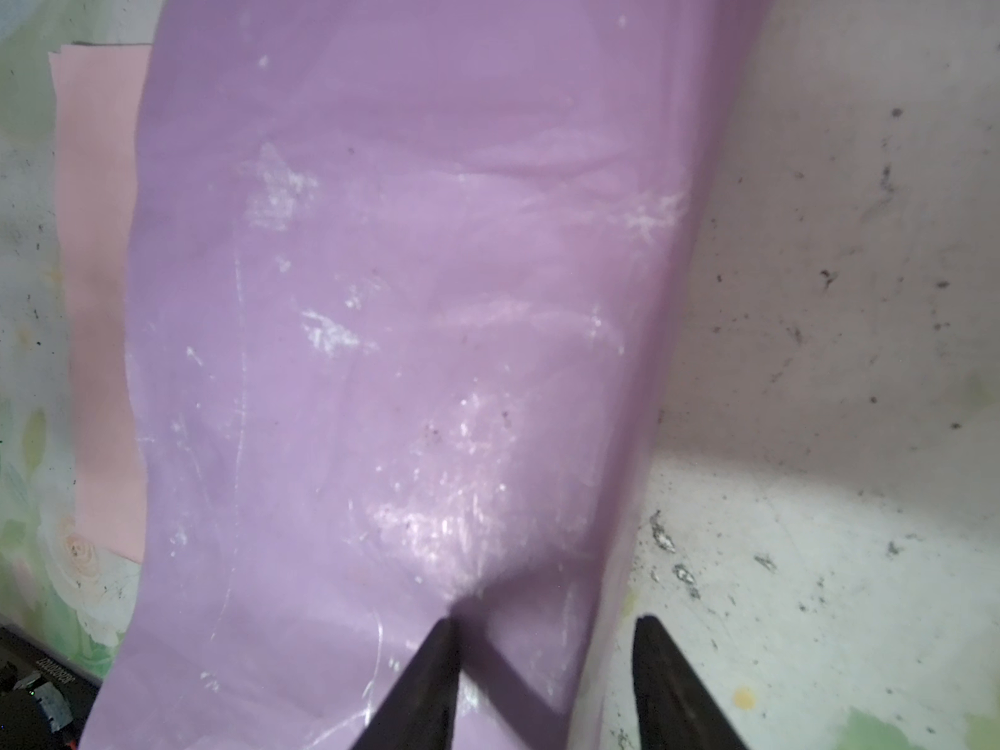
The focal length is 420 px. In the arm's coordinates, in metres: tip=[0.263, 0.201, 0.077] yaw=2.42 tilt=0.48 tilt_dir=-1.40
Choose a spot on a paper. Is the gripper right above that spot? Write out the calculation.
Paper: pixel (95, 74)
Spot straight below the gripper: (542, 641)
Offset right in the image ~ -0.272 m
Offset up in the image ~ 0.183 m
Image right, in the arm's axes = (cos(yaw), sin(yaw)) = (cos(2.42), sin(2.42)) = (-0.751, 0.661)
Image up, in the arm's axes = (-sin(yaw), cos(yaw)) = (-0.661, -0.751)
Move = offset right * image right + offset up * image up = -0.272 * (-0.751, 0.661) + 0.183 * (-0.661, -0.751) = (0.083, -0.317) m
Target = tip + move = (0.263, 0.201) + (0.083, -0.317) = (0.346, -0.116) m
Length of the move = sqrt(0.083**2 + (-0.317)**2) = 0.328 m
Lined up (within 0.02 m)? 0.328 >= 0.02, so no
